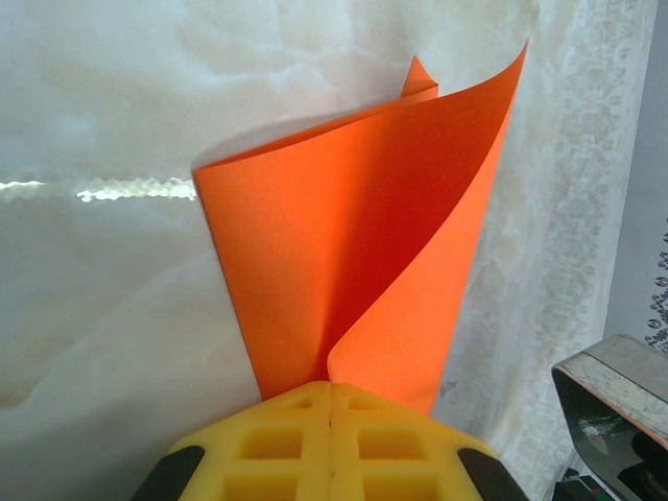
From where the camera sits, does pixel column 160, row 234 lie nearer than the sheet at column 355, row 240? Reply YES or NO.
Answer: YES.
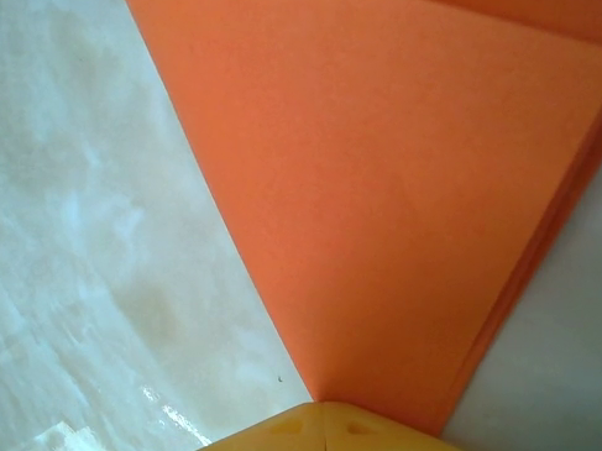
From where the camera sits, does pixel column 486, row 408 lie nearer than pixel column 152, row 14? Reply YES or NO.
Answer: YES.
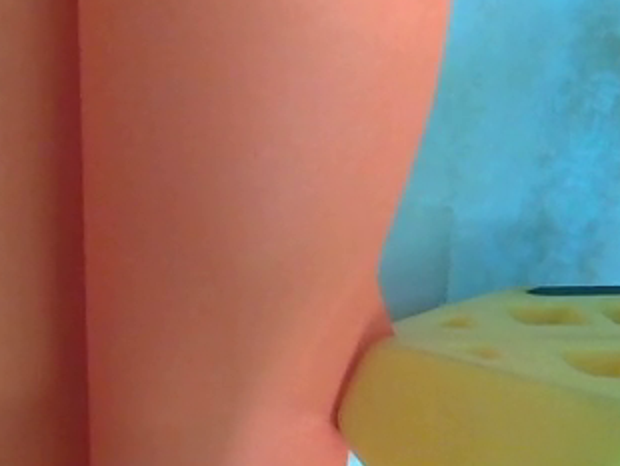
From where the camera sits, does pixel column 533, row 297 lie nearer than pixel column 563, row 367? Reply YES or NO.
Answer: NO.
